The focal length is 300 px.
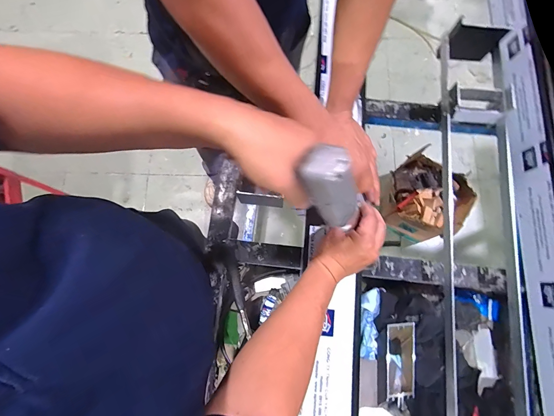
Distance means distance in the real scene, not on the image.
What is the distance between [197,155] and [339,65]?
3.638ft

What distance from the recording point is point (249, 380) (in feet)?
1.104

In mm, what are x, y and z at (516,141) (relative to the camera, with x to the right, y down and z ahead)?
(481, -133, 602)

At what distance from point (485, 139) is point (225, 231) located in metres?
1.595

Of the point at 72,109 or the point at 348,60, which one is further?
the point at 348,60

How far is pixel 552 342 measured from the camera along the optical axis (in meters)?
0.511

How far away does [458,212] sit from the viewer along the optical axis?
4.020 ft

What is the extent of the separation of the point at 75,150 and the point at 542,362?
786 millimetres

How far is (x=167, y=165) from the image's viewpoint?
1489 millimetres

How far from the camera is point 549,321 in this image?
512mm

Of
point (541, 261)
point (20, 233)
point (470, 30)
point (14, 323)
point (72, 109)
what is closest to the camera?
point (14, 323)

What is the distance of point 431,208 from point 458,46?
754 millimetres

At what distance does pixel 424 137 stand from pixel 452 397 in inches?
49.79

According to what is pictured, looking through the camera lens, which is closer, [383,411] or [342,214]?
[342,214]

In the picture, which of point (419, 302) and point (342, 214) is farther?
point (419, 302)

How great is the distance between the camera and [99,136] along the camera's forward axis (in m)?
0.282

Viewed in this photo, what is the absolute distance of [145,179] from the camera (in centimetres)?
147.3

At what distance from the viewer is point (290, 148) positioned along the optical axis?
29.8cm

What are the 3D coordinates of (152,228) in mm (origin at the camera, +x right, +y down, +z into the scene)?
(-156, 26, 374)

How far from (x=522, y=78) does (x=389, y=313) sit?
1.760ft

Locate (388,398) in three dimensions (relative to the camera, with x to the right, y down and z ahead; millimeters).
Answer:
(202, 345, 543)

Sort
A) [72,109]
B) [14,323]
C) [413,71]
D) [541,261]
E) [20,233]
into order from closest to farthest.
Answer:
[14,323] → [20,233] → [72,109] → [541,261] → [413,71]

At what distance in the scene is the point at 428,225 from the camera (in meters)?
1.195
